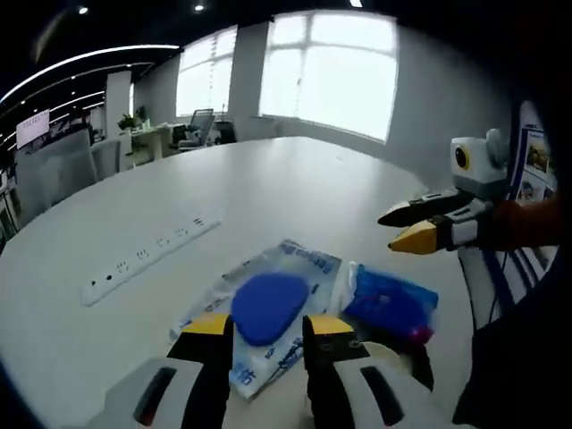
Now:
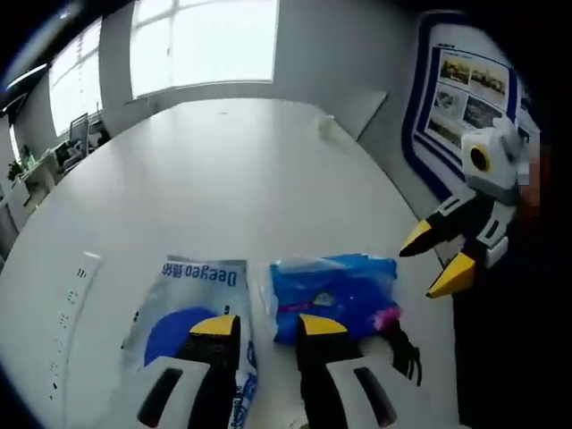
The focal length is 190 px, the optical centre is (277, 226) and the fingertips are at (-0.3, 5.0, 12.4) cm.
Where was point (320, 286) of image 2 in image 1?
[386, 289]
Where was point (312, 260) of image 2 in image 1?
[386, 271]
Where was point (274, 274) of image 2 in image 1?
[360, 270]
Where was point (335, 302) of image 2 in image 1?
[391, 306]
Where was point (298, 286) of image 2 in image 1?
[372, 284]
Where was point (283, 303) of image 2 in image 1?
[358, 290]
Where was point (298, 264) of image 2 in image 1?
[376, 270]
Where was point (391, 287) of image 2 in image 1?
[430, 313]
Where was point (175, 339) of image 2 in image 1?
[271, 289]
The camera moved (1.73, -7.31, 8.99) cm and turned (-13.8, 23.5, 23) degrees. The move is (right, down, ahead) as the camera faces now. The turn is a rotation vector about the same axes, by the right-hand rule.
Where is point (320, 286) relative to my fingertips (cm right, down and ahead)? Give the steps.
In image 1: (386, 289)
Lens distortion: large, but it mostly cancels out here
Corrected for the turn = (386, 289) rotated by (13.8, -23.5, -23) degrees = (303, 211)
Disparity in y = 211 - 286 = -75 px
Pixels from centre = 211 - 226 = -15 px
Depth = (focal length * move down - pixels from centre * move ahead) / disparity = (190 * (-7.31) - (-15) * 8.99) / (-75) = (-1388.9 - (-134.85)) / (-75) = -1254.05 / (-75) = 16.7 cm
Right of the camera ~ 4.0 cm
Down from the camera ~ 5.6 cm
From the fingertips = (right, down, depth) - fingertips = (4.0, 5.6, 16.7) - (-0.3, 5.0, 12.4) = (4.3, 0.6, 4.3) cm
Between the fingers? no
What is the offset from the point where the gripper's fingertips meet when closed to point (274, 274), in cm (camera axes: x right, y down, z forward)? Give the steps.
In image 1: (360, 270)
Lens distortion: small
Corrected for the turn = (360, 270) rotated by (13.8, -23.5, -23) degrees = (279, 205)
Disparity in y = 205 - 274 = -69 px
Pixels from centre = 205 - 226 = -21 px
Depth = (focal length * move down - pixels from centre * move ahead) / disparity = (190 * (-7.31) - (-21) * 8.99) / (-69) = (-1388.9 - (-188.79)) / (-69) = -1200.11 / (-69) = 17.4 cm
Right of the camera = (x - centre x) * depth / focal length = (274 - 277) * 17.4 / 190 = -0.3 cm
Down from the camera = (y - centre y) * depth / focal length = (274 - 226) * 17.4 / 190 = 4.4 cm
From the fingertips = (right, down, depth) - fingertips = (-0.3, 4.4, 17.4) - (-0.3, 5.0, 12.4) = (0.0, -0.6, 5.0) cm
Between the fingers? no
